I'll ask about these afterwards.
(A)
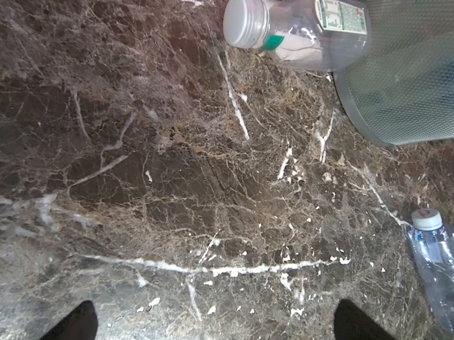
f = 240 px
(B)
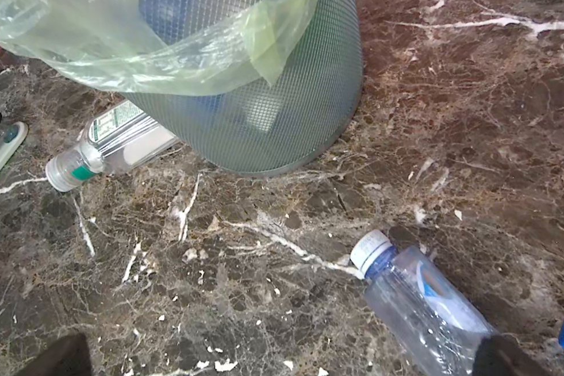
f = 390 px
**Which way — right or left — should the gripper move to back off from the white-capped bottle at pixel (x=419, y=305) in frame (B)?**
Left.

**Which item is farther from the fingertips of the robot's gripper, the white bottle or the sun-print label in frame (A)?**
The sun-print label.

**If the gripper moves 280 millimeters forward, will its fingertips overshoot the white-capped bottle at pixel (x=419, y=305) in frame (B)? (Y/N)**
Y.

